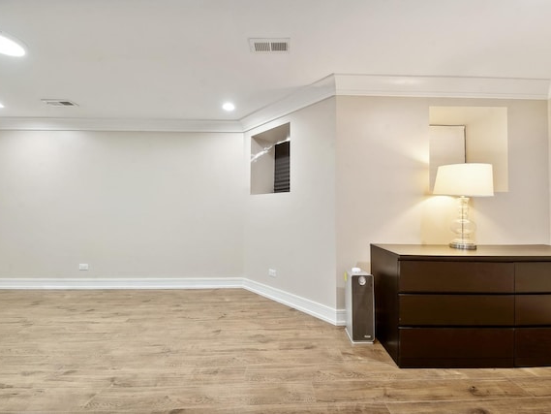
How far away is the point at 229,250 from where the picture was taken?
13.3 ft

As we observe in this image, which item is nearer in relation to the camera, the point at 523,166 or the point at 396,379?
the point at 396,379

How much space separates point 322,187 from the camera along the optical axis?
2.84m

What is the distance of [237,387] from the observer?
68.6 inches

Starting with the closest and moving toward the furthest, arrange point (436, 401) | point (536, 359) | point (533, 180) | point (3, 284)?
point (436, 401), point (536, 359), point (533, 180), point (3, 284)

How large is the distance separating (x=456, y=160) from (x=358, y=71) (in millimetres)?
1562

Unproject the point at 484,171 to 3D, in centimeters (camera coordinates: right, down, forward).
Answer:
(184, -32, 218)

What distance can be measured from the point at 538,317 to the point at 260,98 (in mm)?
3374

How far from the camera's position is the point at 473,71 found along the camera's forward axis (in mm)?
2446

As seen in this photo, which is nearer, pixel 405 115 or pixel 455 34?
pixel 455 34

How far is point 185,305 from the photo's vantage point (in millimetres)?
3261

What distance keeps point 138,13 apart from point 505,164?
362 cm

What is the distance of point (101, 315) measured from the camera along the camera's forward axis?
2.97 meters

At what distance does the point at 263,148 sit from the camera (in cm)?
405

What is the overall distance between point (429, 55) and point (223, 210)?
320 centimetres

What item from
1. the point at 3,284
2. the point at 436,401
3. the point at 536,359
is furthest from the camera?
the point at 3,284

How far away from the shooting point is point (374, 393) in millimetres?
1666

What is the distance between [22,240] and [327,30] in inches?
203

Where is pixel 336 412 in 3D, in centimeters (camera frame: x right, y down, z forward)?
(37, 123, 151)

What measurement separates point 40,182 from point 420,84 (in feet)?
18.0

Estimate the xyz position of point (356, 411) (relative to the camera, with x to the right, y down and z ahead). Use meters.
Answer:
(0.49, 1.23, 1.51)

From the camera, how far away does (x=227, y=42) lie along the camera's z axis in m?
2.08

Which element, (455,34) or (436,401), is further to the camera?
(455,34)
